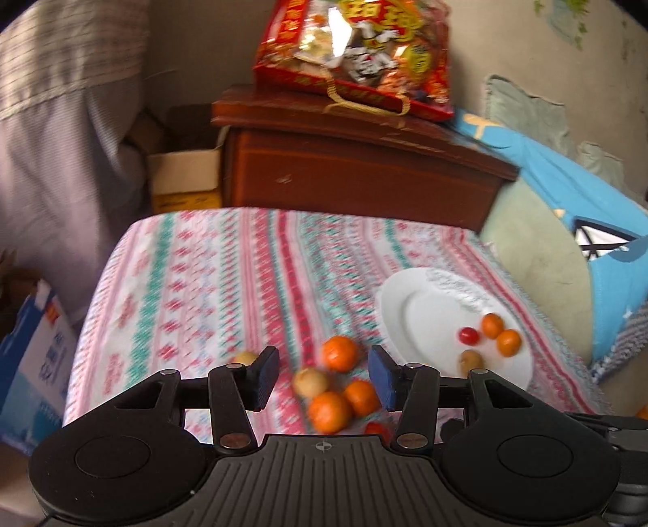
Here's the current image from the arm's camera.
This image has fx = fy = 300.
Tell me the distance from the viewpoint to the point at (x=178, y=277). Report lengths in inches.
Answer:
Roughly 11.8in.
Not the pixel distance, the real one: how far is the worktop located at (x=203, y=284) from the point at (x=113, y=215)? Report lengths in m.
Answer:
My estimate is 0.265m.
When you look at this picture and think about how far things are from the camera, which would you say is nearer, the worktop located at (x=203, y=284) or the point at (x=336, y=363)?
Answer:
The point at (x=336, y=363), by the look of it.
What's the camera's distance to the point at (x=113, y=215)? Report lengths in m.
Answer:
It's roughly 0.399m from the lens.
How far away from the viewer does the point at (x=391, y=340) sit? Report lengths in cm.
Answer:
The depth is 27.3cm.
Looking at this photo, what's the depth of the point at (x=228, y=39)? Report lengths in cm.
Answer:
51.5cm or so.
